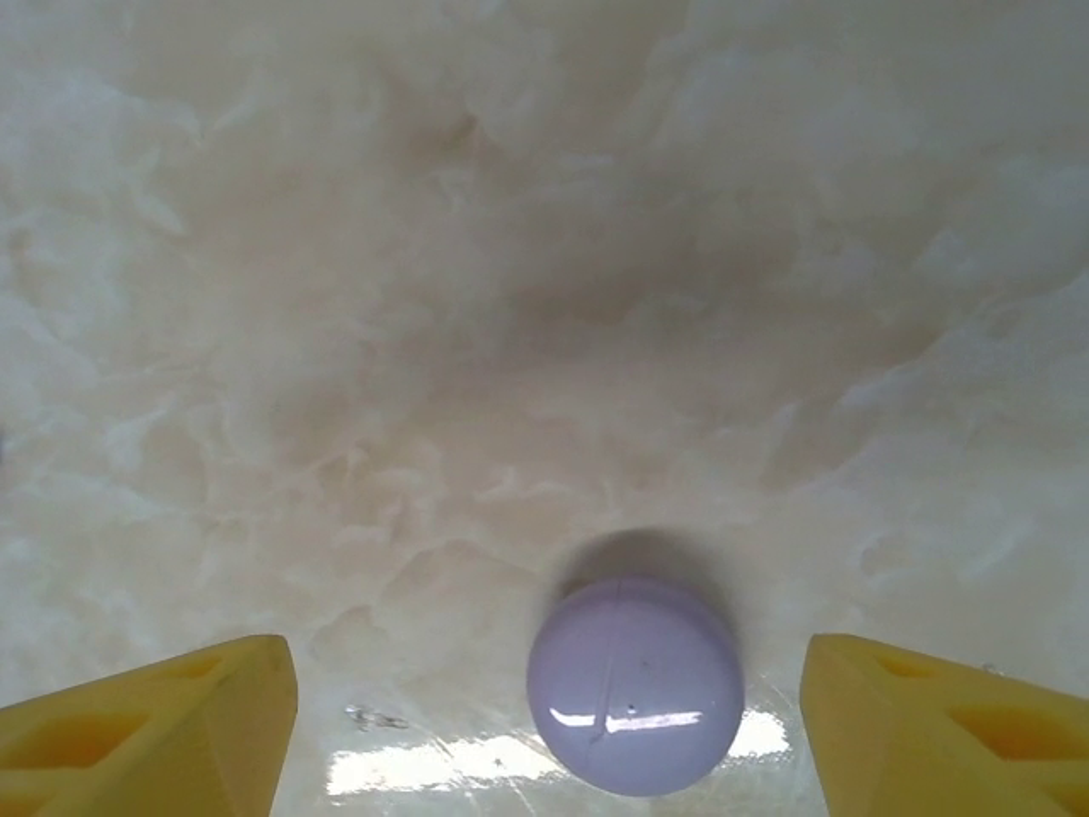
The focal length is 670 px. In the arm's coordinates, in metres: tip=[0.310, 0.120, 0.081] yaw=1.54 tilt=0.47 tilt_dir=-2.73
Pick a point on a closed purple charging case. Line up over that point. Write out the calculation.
Closed purple charging case: at (633, 685)
Spot straight below the gripper: (609, 549)
Offset right in the image ≈ 0.008 m
Offset up in the image ≈ -0.024 m
Image right, in the arm's axes = (cos(yaw), sin(yaw)) = (cos(1.54), sin(1.54)) = (0.031, 1.000)
Image up, in the arm's axes = (-sin(yaw), cos(yaw)) = (-1.000, 0.031)
Move = offset right × image right + offset up × image up = 0.008 × (0.031, 1.000) + (-0.024) × (-1.000, 0.031) = (0.024, 0.007) m
Target = tip + move = (0.310, 0.120) + (0.024, 0.007) = (0.334, 0.127) m
Distance to move = √(0.024² + 0.007²) = 0.025 m
Lined up already (within 0.02 m)? 0.025 ≥ 0.02, so no
